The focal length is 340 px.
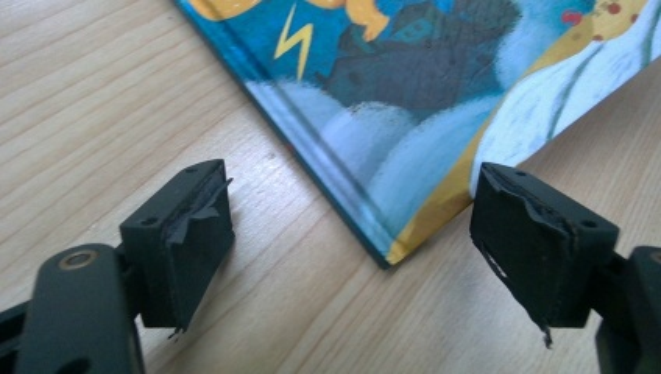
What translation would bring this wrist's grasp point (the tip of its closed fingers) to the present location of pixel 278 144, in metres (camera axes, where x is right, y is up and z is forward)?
(-0.027, 0.016, 0.001)

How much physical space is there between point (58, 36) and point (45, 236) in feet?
0.238

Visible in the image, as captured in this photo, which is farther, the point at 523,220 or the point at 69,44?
the point at 69,44

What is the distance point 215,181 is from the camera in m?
0.086

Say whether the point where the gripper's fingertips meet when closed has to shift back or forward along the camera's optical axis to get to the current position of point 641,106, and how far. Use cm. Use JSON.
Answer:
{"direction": "forward", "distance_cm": 4.1}

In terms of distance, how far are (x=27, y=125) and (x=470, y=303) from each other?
0.147 meters

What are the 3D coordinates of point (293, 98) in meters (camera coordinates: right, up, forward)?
(-0.012, 0.028, 0.108)

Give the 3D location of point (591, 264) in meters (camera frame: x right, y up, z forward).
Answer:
(0.050, -0.015, 0.064)

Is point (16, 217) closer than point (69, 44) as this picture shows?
Yes

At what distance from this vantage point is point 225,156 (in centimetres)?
11.0

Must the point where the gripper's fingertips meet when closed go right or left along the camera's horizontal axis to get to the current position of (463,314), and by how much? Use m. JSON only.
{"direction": "right", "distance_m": 0.031}

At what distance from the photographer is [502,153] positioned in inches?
4.11

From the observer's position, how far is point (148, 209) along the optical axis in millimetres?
67

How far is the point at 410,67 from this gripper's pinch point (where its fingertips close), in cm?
4.6

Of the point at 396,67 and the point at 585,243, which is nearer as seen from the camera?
the point at 585,243

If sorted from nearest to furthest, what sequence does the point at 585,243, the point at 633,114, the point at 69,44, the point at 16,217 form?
the point at 585,243 → the point at 16,217 → the point at 69,44 → the point at 633,114

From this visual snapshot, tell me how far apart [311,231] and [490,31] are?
95 mm

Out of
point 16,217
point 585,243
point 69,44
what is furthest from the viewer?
point 69,44

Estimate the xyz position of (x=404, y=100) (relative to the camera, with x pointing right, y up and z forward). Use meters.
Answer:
(0.024, 0.028, 0.110)

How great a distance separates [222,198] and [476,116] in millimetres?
82

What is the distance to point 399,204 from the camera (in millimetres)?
100

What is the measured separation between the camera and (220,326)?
0.296 ft

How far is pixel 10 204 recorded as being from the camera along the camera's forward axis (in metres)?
0.094

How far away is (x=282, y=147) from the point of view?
0.112 metres

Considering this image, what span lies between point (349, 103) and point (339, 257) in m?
0.049

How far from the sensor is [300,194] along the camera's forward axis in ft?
0.357
